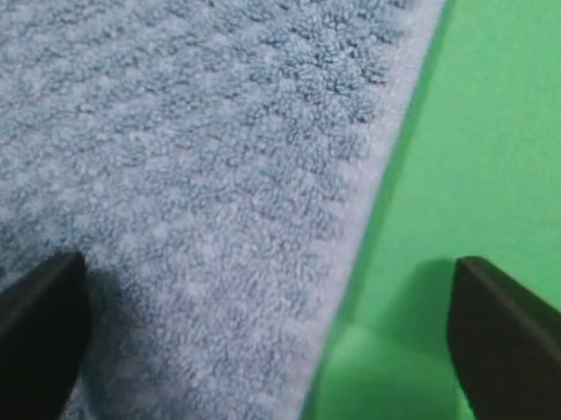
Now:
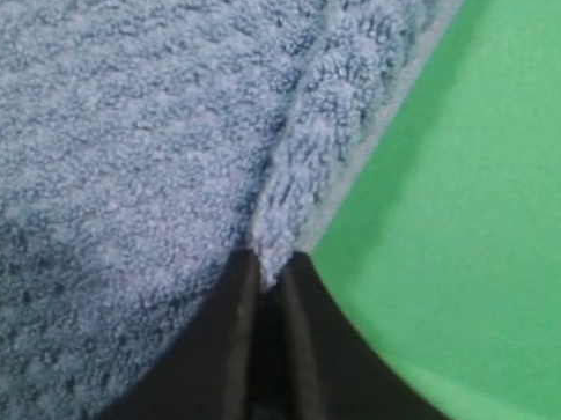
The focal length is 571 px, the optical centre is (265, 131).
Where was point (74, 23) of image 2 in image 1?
[18, 13]
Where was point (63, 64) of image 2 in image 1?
[8, 53]
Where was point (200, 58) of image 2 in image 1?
[138, 42]
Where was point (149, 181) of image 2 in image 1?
[93, 161]
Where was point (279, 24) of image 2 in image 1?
[211, 5]
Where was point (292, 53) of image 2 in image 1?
[226, 33]
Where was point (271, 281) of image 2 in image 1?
moved
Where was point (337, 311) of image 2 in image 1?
on the gripper
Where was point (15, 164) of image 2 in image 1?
out of view
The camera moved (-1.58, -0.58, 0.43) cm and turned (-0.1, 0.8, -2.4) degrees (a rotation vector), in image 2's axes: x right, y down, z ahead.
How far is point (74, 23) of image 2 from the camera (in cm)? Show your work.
Same point in image 1: (18, 13)
Lens distortion: small
Corrected for the turn = (18, 13) rotated by (0.1, -0.8, 2.4) degrees = (14, 1)
Disparity in x = 14 − 74 = -60 px
Pixels from centre = 14 − 265 = -251 px
Depth = (focal length × move right − pixels from centre × move ahead) ÷ disparity = (571 × (-1.58) − (-251) × 0.43) ÷ (-60) = (-902.18 − (-107.93)) ÷ (-60) = -794.25 ÷ (-60) = 13.2 cm
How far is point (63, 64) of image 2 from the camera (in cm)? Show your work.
Same point in image 1: (8, 53)
Lens distortion: small
Corrected for the turn = (8, 53) rotated by (0.1, -0.8, 2.4) degrees = (2, 41)
Disparity in x = 2 − 63 = -61 px
Pixels from centre = 2 − 265 = -263 px
Depth = (focal length × move right − pixels from centre × move ahead) ÷ disparity = (571 × (-1.58) − (-263) × 0.43) ÷ (-61) = (-902.18 − (-113.09)) ÷ (-61) = -789.09 ÷ (-61) = 12.9 cm
